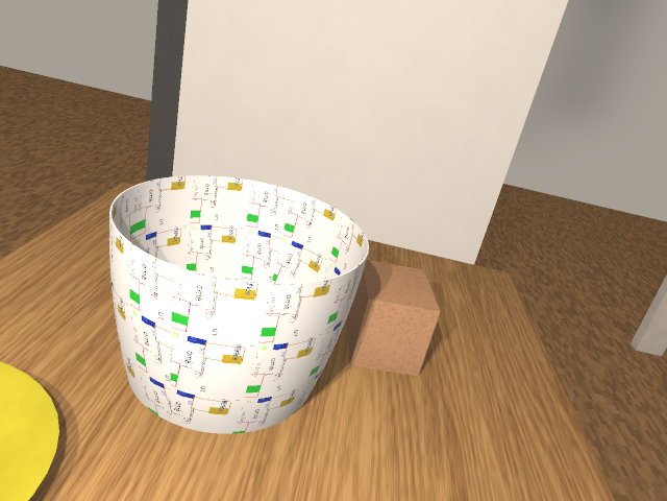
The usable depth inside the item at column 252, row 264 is 14 cm.
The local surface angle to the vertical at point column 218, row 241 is 7°.
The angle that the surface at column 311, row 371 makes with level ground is 80°.
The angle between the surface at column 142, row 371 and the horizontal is 80°.
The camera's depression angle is 24°.
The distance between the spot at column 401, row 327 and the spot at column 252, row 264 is 15 cm.
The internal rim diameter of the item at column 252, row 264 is 19 cm.
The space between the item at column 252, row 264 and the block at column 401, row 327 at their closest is 3 cm.
